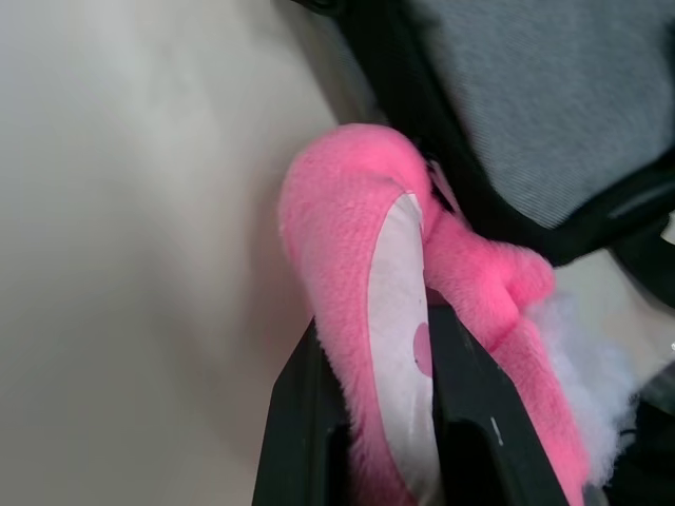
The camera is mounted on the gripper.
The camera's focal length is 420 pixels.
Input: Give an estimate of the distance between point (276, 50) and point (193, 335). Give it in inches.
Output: 3.1
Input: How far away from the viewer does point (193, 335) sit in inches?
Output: 3.7
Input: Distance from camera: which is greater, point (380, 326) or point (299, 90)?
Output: point (299, 90)
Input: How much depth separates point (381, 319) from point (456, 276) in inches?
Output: 1.4
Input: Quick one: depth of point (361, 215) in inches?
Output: 2.6
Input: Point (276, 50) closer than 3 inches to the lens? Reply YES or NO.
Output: NO
